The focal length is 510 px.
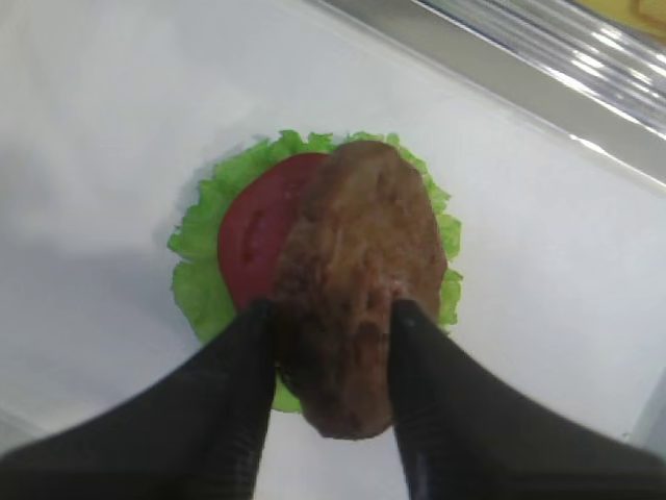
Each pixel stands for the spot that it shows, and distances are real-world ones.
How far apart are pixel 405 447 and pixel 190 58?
0.185 m

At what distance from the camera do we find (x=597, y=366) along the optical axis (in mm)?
242

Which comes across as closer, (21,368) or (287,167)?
(287,167)

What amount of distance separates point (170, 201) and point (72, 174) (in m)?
0.043

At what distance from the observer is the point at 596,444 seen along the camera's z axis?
0.199ft

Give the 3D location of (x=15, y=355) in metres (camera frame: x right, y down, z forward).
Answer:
(-0.143, 0.054, 0.228)

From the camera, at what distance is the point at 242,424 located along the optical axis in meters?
0.086

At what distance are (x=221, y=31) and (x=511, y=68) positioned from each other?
12.5 centimetres

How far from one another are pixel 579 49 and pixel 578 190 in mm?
68

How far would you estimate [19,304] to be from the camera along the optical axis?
22.7 centimetres

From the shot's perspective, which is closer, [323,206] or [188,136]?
[323,206]

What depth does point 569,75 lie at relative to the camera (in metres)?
0.204

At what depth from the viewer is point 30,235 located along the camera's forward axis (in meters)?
0.225

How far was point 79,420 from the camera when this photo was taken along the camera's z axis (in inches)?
9.12

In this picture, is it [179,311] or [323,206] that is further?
[179,311]

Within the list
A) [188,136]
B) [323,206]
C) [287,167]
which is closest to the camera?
[323,206]

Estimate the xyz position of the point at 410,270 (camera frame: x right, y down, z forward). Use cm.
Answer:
(2.2, 1.0, 14.6)

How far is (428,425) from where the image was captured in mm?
83

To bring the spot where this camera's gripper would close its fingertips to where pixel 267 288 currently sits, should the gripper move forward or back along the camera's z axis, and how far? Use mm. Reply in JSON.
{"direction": "forward", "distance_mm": 86}

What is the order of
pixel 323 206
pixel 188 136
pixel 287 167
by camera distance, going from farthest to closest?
pixel 188 136 → pixel 287 167 → pixel 323 206

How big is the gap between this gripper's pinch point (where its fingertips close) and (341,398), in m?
0.007

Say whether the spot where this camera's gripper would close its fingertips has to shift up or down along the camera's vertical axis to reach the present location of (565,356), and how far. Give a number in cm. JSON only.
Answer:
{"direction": "down", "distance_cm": 2.5}

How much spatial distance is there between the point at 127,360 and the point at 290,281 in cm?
14.3

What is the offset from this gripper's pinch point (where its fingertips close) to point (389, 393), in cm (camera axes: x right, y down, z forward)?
(1.3, 0.4, 0.1)

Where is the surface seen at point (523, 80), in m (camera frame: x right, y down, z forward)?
(0.080, -0.065, 0.218)

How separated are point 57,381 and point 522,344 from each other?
0.213 meters

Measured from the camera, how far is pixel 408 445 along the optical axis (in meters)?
0.102
